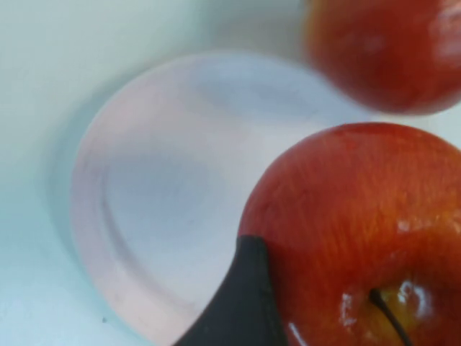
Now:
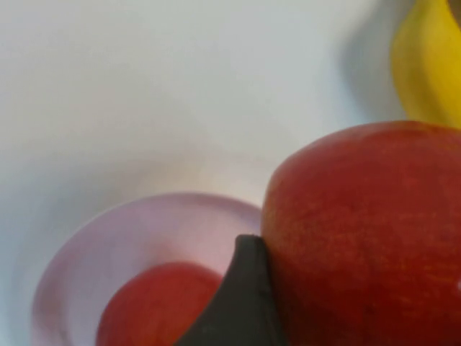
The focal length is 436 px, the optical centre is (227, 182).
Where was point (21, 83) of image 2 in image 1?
out of view
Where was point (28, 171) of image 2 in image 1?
[72, 31]
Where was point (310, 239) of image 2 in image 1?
moved
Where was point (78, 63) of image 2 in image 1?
out of view
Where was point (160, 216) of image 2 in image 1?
[206, 90]
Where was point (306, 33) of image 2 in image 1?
out of view
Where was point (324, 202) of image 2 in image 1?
moved
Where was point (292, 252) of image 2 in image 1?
moved
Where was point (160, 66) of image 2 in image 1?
out of view
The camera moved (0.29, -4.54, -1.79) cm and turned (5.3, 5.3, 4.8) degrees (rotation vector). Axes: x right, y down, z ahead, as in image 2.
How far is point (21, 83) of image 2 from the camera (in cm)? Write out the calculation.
Match in image 1: out of view, so can't triangulate
Estimated depth ≈ 24.4 cm
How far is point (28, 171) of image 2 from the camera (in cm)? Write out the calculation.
Match in image 1: (72, 31)
Lens distortion: small
With the camera's turn undone = (72, 31) rotated by (-5.3, -5.3, -4.8) degrees = (19, 85)
Parallax in y = 85 - 171 = -86 px
Pixels from centre = 85 - 182 = -97 px
Depth = (focal length * move down - pixels from centre * move ahead) / parallax = (436 * (-4.54) - (-97) * (-1.79)) / (-86) = (-1979.44 - 173.63) / (-86) = -2153.07 / (-86) = 25.0 cm
